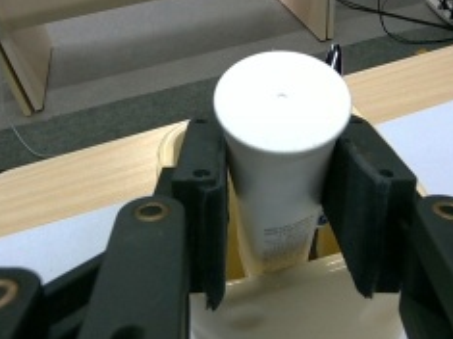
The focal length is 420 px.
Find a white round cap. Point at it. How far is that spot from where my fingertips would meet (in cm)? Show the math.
Where the fingertips would meet: pixel (276, 143), depth ≈ 11.4 cm
White round cap: pixel (282, 101), depth ≈ 8.9 cm
Forward = object depth − fingertip depth = 8.9 − 11.4 = -2.5 cm
Right of the fingertips ≈ -0.1 cm
Down from the fingertips ≈ -1.1 cm
Total distance = √(forward² + right² + down²) = √((-2.5)² + (-0.1)² + (-1.1)²) = 2.7 cm
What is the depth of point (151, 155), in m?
0.359
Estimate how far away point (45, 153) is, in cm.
146.9
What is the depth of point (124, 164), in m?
0.353
